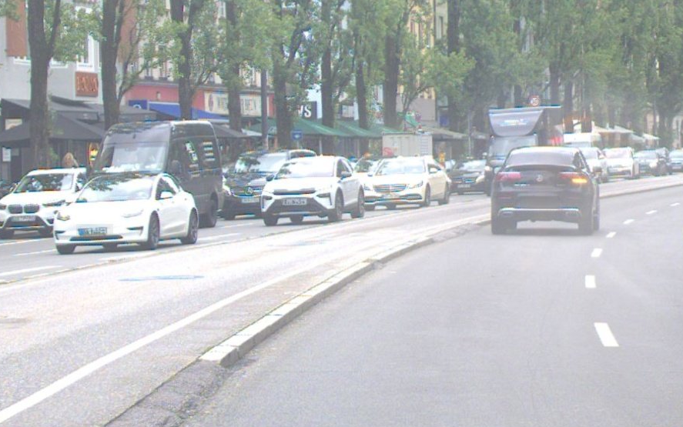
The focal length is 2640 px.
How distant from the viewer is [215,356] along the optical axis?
1829 centimetres

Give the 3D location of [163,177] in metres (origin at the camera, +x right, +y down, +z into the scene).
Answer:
(-3.40, -0.69, 50.60)

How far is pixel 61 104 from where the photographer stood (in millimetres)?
77325

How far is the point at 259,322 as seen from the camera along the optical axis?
2195cm

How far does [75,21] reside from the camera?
78.7 meters

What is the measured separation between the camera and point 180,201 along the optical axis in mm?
48920

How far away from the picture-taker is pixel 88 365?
57.7 ft

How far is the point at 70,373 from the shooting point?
1693 centimetres

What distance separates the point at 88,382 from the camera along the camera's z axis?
16.3m

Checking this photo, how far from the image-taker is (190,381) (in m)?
16.4
